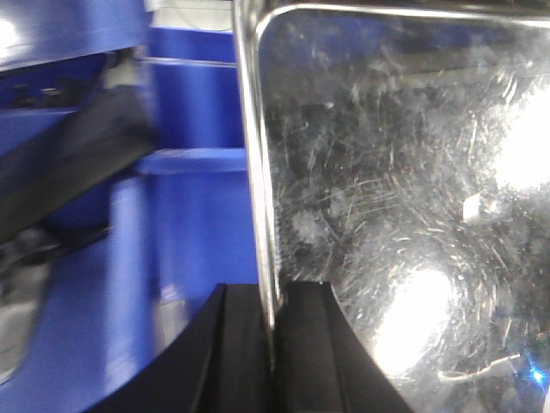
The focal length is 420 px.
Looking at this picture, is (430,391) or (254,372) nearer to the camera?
(254,372)

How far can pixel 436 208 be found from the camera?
0.18 metres

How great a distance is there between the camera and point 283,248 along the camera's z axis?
0.15 meters

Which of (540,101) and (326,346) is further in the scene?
(540,101)

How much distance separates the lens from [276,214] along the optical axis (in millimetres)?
158

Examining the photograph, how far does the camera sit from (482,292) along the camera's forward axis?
0.17m

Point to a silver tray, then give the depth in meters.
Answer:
[405, 215], 0.172 meters

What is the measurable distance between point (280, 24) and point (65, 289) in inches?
18.11

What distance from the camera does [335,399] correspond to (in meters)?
0.07

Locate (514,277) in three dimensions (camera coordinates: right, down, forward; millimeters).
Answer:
(106, 39, 182)

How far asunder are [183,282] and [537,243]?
1.058 ft

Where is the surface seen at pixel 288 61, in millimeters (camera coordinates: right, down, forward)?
(10, -51, 174)

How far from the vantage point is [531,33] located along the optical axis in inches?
8.61

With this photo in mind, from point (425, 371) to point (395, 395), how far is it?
0.10 m

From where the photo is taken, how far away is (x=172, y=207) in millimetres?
441

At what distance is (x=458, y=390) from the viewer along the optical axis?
0.16m

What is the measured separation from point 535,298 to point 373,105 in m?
0.11

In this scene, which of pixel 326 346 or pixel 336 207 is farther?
pixel 336 207
